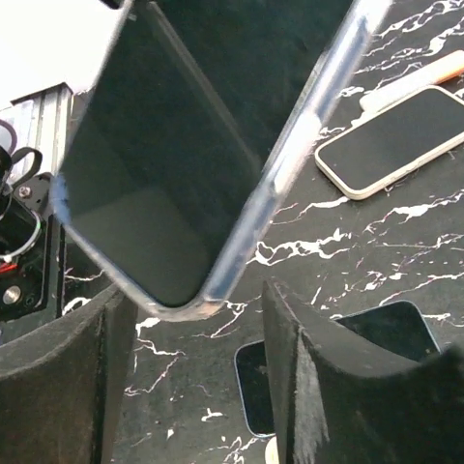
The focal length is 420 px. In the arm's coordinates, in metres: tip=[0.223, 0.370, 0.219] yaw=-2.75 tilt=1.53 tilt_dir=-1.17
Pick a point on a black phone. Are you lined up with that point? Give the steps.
Black phone: pixel (391, 326)
Spot straight below the gripper: (198, 285)
Gap right in the picture ≈ 0.090 m
Gap up in the picture ≈ 0.058 m, after correcting for the viewing angle (in raw pixels, the point is below the landing spot)
Picture right, in the arm's axes = (cos(yaw), sin(yaw)) = (cos(-2.75), sin(-2.75)) = (-0.924, -0.382)
Picture up, in the arm's axes = (-sin(yaw), cos(yaw)) = (0.382, -0.924)
Move = gap right · picture right + gap up · picture up = 0.090 · (-0.924, -0.382) + 0.058 · (0.382, -0.924) = (-0.061, -0.088) m
Goal = tip + move = (0.223, 0.370) + (-0.061, -0.088) = (0.162, 0.282) m
Length of the move = √((-0.061)² + (-0.088)²) = 0.107 m
Lined up (within 0.02 m)? 0.107 ≥ 0.02, so no
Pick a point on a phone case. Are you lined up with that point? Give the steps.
Phone case: pixel (354, 193)
Spot straight below the gripper: (198, 285)
Gap right in the picture ≈ 0.088 m
Gap up in the picture ≈ 0.187 m
Picture right, in the arm's axes = (cos(yaw), sin(yaw)) = (cos(-2.75), sin(-2.75)) = (-0.924, -0.382)
Picture up, in the arm's axes = (-sin(yaw), cos(yaw)) = (0.382, -0.924)
Move = gap right · picture right + gap up · picture up = 0.088 · (-0.924, -0.382) + 0.187 · (0.382, -0.924) = (-0.010, -0.206) m
Goal = tip + move = (0.223, 0.370) + (-0.010, -0.206) = (0.213, 0.164) m
Length of the move = √((-0.010)² + (-0.206)²) = 0.206 m
Lined up (within 0.02 m)? 0.206 ≥ 0.02, so no
